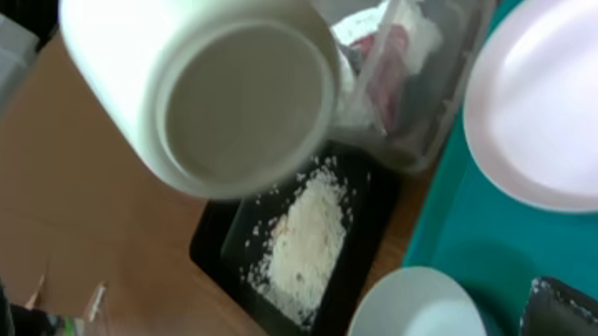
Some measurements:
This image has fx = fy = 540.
[request] Specify the displacement of the fingertips to the cup at <194, 43>, resolved along the gripper's left-right, up-down and forward-back axes. Use a full sentence.
[reply] The move that takes the tool tip to the cup at <194, 43>, in its own frame, is 1.5 cm to the left, 3.5 cm up and 4.1 cm forward.
[request] Please say whether the white napkin at <398, 14> lies to the right of the robot's hand. Answer yes or no.
[reply] yes
[request] How far should the end effector advance along its axis to be level with the white napkin at <398, 14>? Use a full sentence.
[reply] In the pointing direction, the distance still to close between the jaws and the white napkin at <398, 14> is 34.6 cm.
